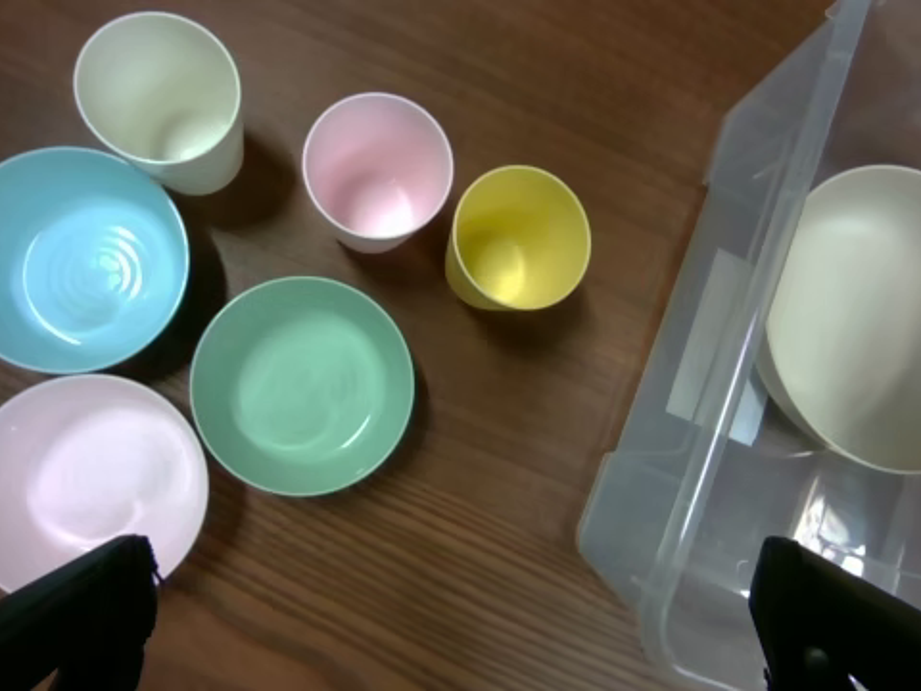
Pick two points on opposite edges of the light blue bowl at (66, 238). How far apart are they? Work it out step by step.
Physical size ≈ 12.0 cm
Opposite edges: (64, 148), (64, 373)
Size in the image = 373 − 148 = 225 px
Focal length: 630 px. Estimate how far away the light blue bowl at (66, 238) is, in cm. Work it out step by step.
Distance from the camera = focal length × physical size / size in the image = 630 × 12.0 / 225 = 33.6 cm
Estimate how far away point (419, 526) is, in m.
0.39
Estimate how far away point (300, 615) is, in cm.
37.0
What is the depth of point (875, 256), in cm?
42.6
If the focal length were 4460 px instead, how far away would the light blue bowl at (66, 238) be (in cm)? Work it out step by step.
Distance from the camera = focal length × physical size / size in the image = 4460 × 12.0 / 225 = 237.9 cm
